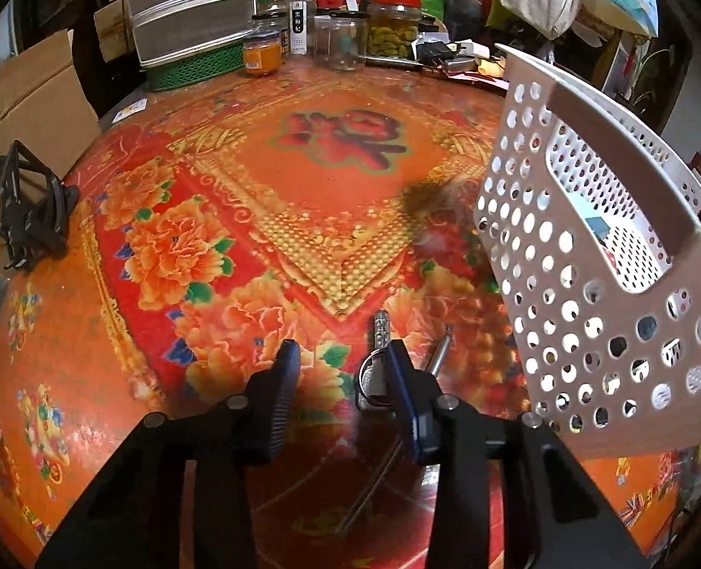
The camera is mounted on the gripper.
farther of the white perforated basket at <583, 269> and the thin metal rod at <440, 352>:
The thin metal rod
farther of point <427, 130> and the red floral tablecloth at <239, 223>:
Point <427, 130>
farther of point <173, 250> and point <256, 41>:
Point <256, 41>
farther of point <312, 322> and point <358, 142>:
Point <358, 142>
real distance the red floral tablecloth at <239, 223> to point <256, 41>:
0.342 metres
